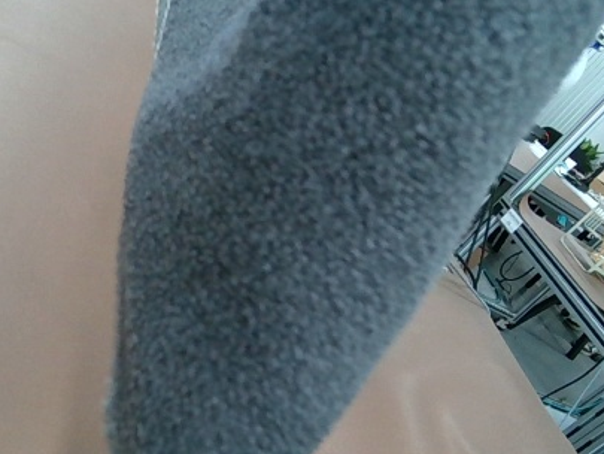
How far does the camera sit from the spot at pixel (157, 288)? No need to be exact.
Approximately 10 cm.
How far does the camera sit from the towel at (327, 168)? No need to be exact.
Approximately 9 cm.
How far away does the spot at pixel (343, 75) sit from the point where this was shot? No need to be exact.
Approximately 9 cm.
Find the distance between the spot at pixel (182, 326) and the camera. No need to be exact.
Approximately 10 cm.
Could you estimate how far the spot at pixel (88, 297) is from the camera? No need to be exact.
Approximately 44 cm.
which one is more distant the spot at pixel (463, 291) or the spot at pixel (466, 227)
The spot at pixel (463, 291).
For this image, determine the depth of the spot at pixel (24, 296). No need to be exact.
Approximately 40 cm.
